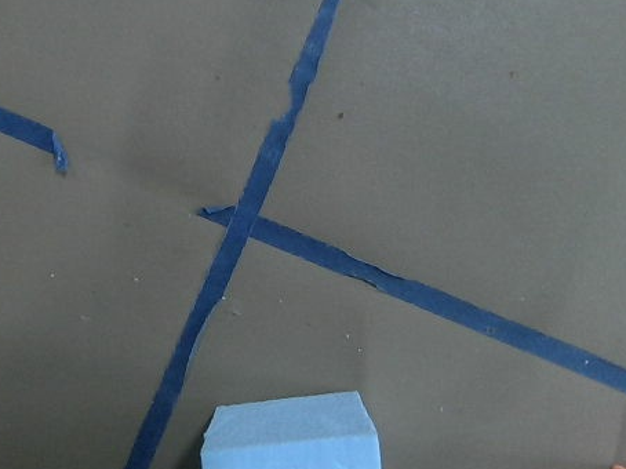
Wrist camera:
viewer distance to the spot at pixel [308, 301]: 0.266 meters.
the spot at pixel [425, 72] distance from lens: 0.268 meters.
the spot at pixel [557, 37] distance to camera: 0.270 meters.
